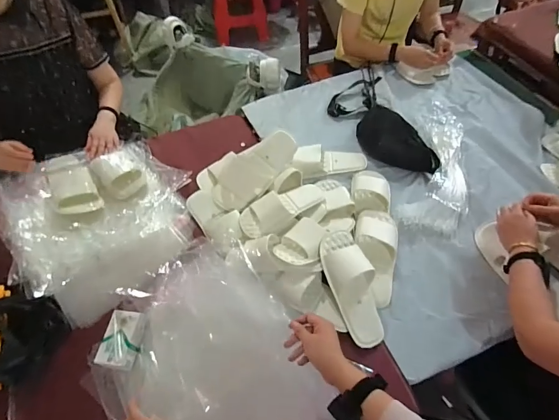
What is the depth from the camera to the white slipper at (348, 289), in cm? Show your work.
Edge pixels: (332, 232), (379, 343)
Actual size across the view ≈ 27.1 cm
Size in pixels = sqrt((379 - 332)^2 + (343 - 232)^2) = 121 px
Focal length ≈ 350 px
Depth = focal length * actual size / size in pixels = 350 * 27.1 / 121 = 78.4 cm
